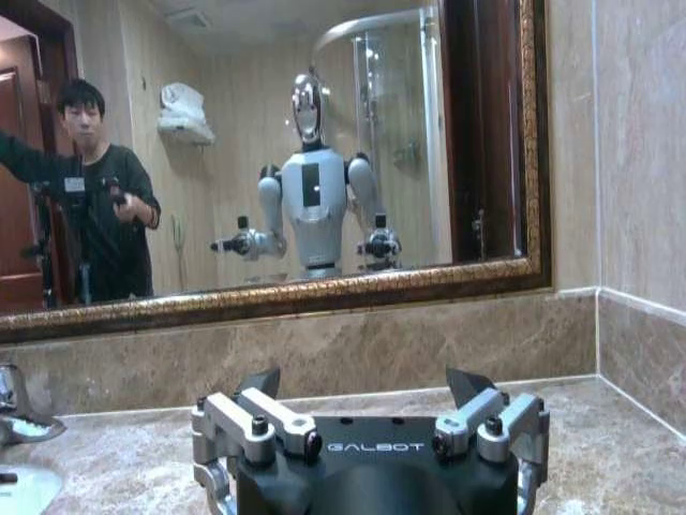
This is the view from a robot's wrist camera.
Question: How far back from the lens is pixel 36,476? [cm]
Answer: 57.2

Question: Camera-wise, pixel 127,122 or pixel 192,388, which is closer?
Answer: pixel 192,388

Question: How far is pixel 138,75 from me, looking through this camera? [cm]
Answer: 211.4

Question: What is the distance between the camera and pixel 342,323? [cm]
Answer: 68.9

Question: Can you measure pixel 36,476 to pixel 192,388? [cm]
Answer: 25.2

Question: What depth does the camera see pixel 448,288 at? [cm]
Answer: 70.0

